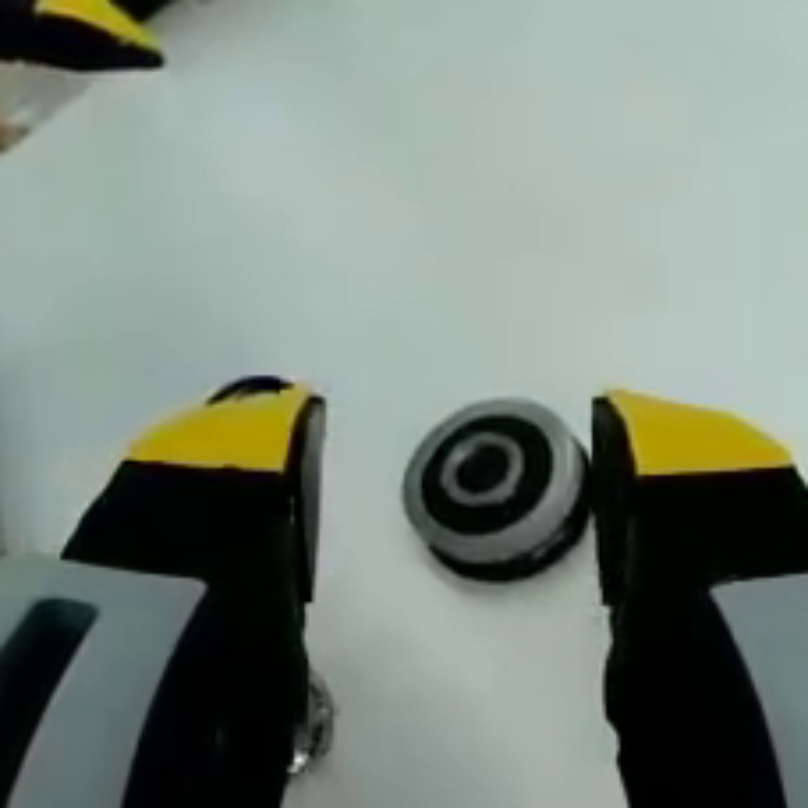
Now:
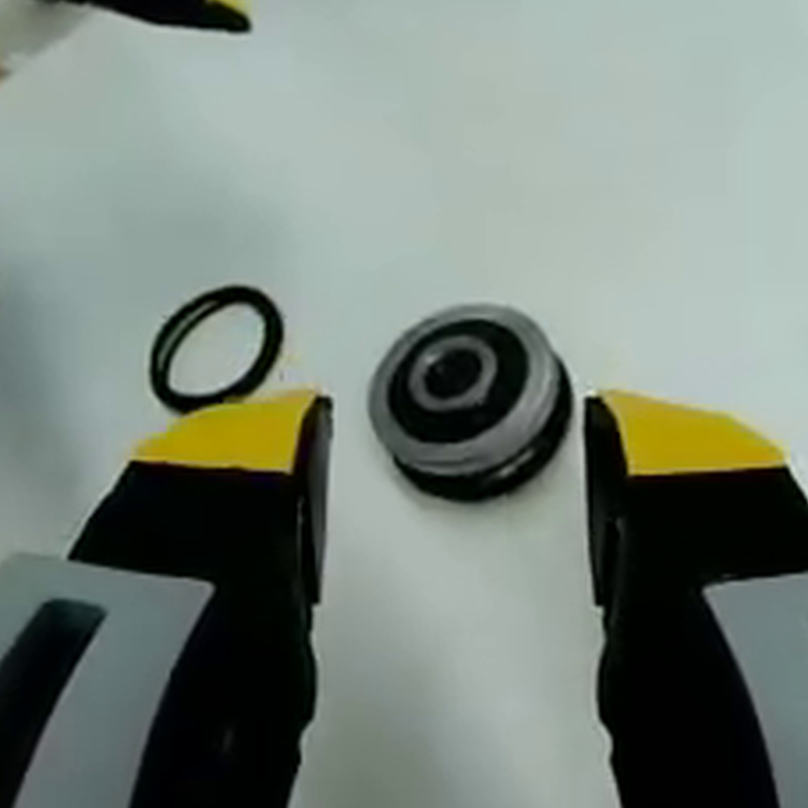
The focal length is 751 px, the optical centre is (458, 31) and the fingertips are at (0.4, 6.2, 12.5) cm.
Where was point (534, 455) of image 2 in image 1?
[561, 539]
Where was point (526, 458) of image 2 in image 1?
[554, 543]
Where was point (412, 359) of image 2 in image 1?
[443, 454]
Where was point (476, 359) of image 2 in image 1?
[503, 455]
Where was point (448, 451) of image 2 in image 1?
[480, 541]
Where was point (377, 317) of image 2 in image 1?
[401, 405]
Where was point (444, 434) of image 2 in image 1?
[475, 525]
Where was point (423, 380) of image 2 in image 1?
[454, 475]
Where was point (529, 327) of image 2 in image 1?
[551, 420]
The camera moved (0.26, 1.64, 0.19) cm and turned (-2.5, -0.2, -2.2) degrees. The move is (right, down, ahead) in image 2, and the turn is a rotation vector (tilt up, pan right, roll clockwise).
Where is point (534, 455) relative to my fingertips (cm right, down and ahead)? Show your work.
In image 1: (561, 539)
Lens distortion: too large to triangulate
Depth by eye ≈ 13.6 cm
Right of the camera ≈ 1.5 cm
Down from the camera ≈ 8.7 cm
From the fingertips = (right, down, depth) - fingertips = (1.5, 8.7, 13.6) - (0.4, 6.2, 12.5) = (1.1, 2.5, 1.1) cm
If I closed now, would that point be between the fingertips? no
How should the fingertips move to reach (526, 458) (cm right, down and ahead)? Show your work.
In image 1: (554, 543)
Lens distortion: too large to triangulate
Depth by eye ≈ 13.5 cm
Right of the camera ≈ 1.4 cm
Down from the camera ≈ 8.7 cm
From the fingertips = (right, down, depth) - fingertips = (1.4, 8.7, 13.5) - (0.4, 6.2, 12.5) = (1.0, 2.5, 1.0) cm
If I closed now, would that point be between the fingertips? no
